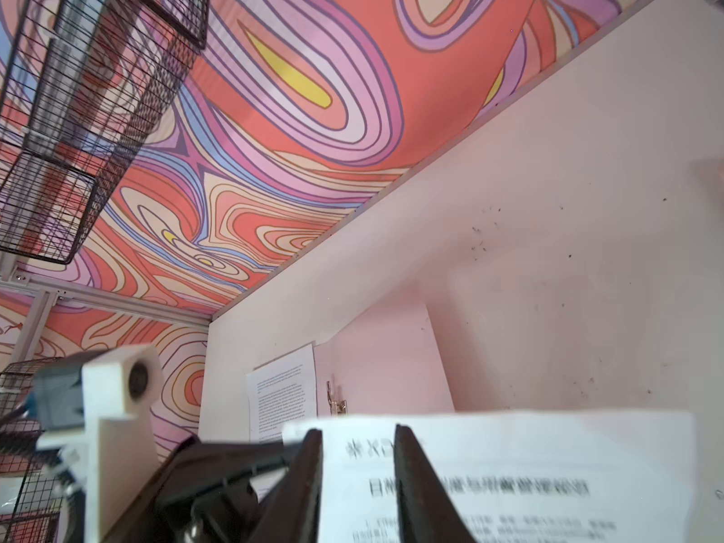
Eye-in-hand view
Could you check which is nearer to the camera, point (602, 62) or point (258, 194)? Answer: point (602, 62)
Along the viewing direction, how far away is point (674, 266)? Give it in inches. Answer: 11.5
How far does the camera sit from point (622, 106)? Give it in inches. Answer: 14.2
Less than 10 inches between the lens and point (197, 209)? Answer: No.
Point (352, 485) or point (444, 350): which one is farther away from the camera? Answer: point (444, 350)
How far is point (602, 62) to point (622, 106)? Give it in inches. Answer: 2.9
